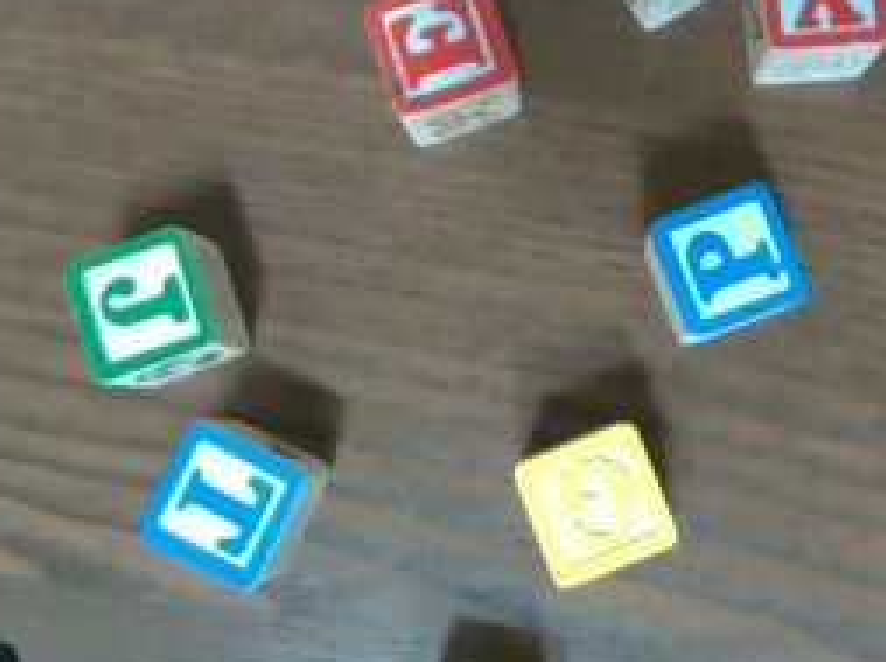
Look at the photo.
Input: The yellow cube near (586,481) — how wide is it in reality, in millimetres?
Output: about 30 mm
